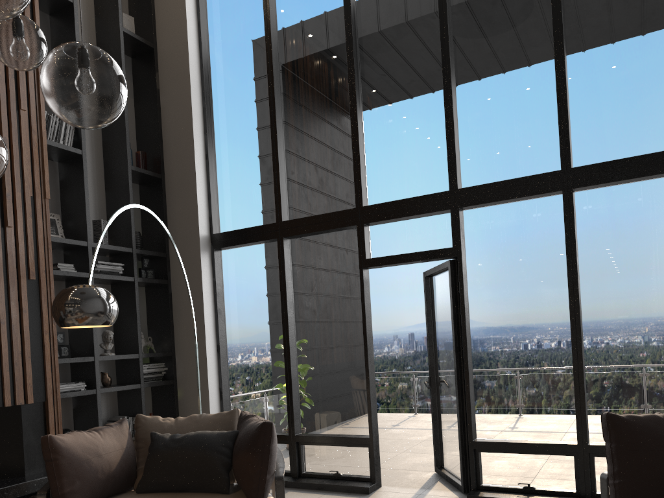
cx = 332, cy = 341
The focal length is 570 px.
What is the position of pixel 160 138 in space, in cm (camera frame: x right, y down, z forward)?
(-178, -211, 589)

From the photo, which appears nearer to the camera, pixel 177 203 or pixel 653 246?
pixel 653 246

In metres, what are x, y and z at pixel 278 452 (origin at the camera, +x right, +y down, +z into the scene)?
(-0.35, 0.73, 3.75)

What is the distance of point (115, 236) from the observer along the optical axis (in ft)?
18.4

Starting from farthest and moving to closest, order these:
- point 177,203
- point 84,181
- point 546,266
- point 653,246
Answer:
1. point 177,203
2. point 84,181
3. point 546,266
4. point 653,246

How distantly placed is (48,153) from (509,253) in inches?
159

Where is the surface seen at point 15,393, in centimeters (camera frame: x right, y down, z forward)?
(-236, 39, 423)

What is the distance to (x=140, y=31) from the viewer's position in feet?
19.6

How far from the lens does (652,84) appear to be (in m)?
4.03

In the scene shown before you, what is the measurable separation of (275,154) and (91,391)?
9.13 feet

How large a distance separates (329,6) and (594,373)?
4003 mm

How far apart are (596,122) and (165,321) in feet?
14.2

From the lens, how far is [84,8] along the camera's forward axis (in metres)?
5.56

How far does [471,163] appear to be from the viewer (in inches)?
183

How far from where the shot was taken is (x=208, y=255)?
5.82 metres

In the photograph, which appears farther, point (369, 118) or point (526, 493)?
point (369, 118)

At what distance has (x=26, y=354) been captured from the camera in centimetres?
431

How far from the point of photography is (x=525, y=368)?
14.8 ft

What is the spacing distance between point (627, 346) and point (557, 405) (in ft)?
2.17

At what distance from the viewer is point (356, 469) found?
522 cm

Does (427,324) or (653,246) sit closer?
(653,246)

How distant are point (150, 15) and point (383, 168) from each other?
10.2ft

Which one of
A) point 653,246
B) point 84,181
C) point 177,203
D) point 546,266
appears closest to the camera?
point 653,246
